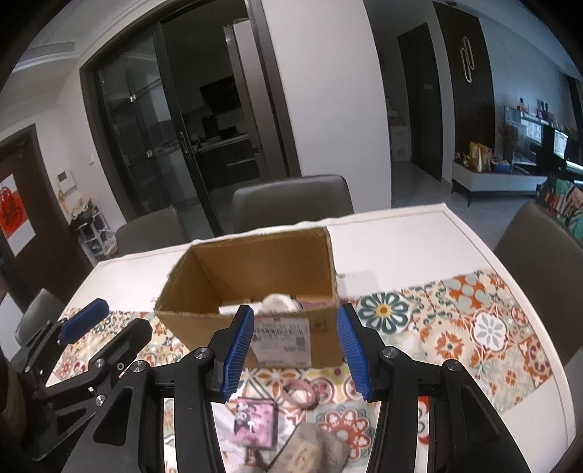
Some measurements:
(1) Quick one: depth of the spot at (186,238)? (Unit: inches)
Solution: about 28.3 inches
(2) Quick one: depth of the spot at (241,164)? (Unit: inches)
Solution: about 122.7 inches
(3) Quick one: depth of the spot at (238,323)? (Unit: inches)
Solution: about 3.9 inches
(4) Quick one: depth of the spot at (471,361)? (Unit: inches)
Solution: about 8.9 inches
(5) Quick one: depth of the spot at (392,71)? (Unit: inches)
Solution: about 89.4 inches
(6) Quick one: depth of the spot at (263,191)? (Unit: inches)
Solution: about 25.7 inches
